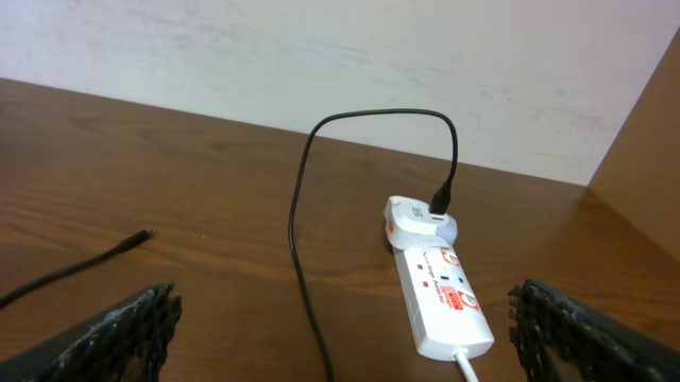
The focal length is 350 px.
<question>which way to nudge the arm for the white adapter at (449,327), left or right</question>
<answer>Right.</answer>
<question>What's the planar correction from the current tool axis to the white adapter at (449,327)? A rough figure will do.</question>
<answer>Right: 0.09 m / down: 0.15 m.</answer>
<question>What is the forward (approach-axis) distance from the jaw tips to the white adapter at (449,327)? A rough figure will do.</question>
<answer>0.14 m.</answer>
